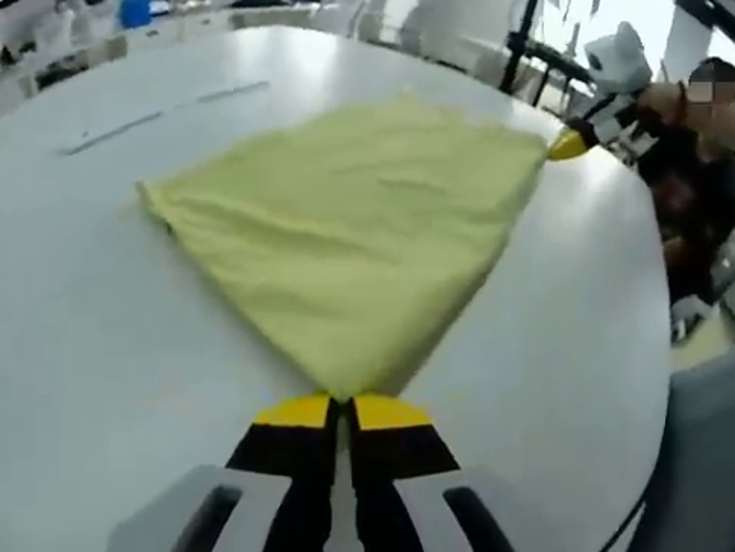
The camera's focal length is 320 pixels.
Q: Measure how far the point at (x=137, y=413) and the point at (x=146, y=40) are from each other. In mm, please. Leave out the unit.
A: 2275
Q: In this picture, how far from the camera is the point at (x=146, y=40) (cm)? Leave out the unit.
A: 123.8
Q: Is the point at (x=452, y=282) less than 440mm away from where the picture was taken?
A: Yes.
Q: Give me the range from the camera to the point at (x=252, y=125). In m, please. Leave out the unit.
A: 0.277
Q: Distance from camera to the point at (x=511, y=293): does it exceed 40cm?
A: No.
